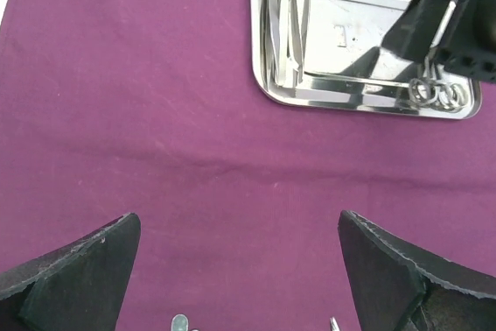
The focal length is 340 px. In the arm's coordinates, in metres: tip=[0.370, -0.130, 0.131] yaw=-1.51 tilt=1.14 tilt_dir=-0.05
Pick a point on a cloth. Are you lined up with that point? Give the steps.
Cloth: pixel (122, 104)
Where the gripper would land if it went straight down: (210, 237)
Error right in the image ≈ -0.072 m
Error up in the image ≈ 0.100 m
Image right, in the arm's axes = (cos(yaw), sin(yaw)) = (cos(-1.51), sin(-1.51)) = (0.061, -0.998)
Image up, in the arm's axes = (-sin(yaw), cos(yaw)) = (0.998, 0.061)
Move = error right × image right + error up × image up = -0.072 × (0.061, -0.998) + 0.100 × (0.998, 0.061) = (0.095, 0.078) m
Target = tip + move = (0.370, -0.130) + (0.095, 0.078) = (0.465, -0.052) m
Distance to move = √(0.095² + 0.078²) = 0.123 m
Lined up (within 0.02 m)? 0.123 ≥ 0.02, so no
